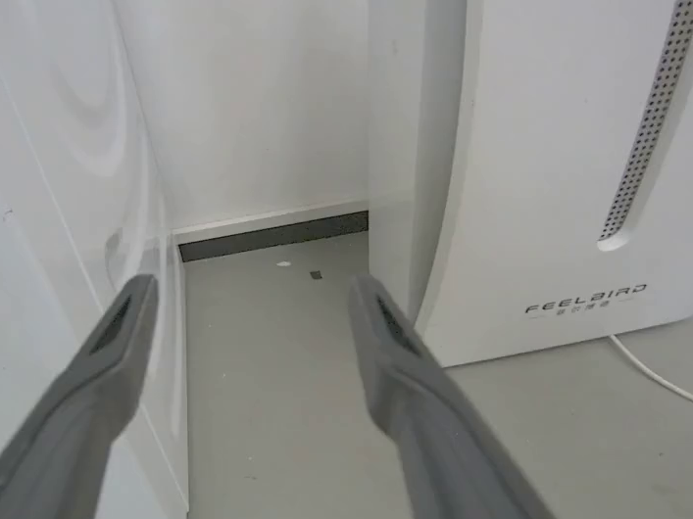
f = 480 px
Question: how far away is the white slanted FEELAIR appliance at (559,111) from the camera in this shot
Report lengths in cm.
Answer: About 44.4 centimeters from the camera.

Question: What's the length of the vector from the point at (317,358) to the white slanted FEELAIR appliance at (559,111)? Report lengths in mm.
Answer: About 415 millimeters apart.

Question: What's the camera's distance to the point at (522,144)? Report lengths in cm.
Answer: Depth: 45.4 centimeters.

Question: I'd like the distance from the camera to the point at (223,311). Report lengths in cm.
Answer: About 76.1 centimeters from the camera.

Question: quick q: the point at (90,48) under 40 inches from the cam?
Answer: yep

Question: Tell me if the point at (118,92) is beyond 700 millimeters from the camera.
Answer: nope

